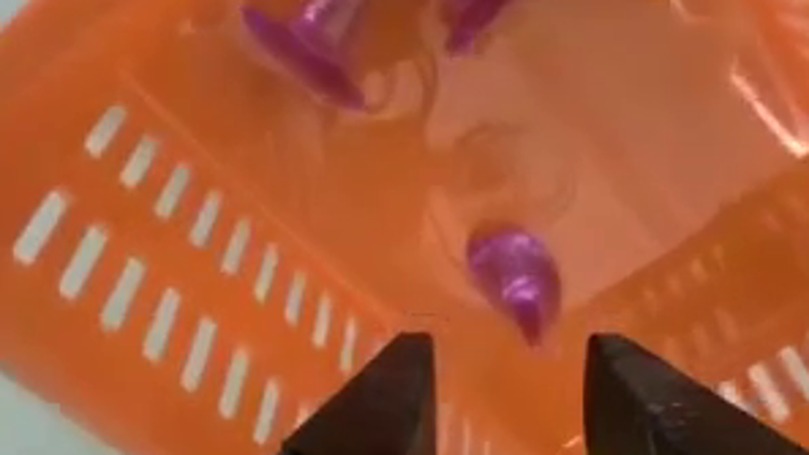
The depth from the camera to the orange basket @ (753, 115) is 15.8 cm.
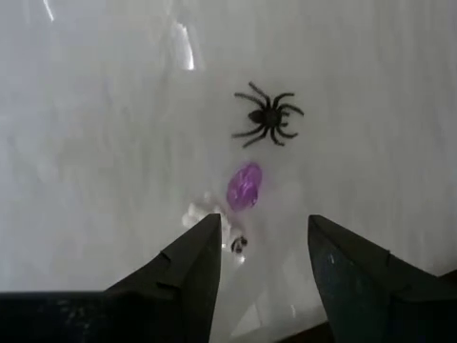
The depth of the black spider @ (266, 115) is 14.4 cm.
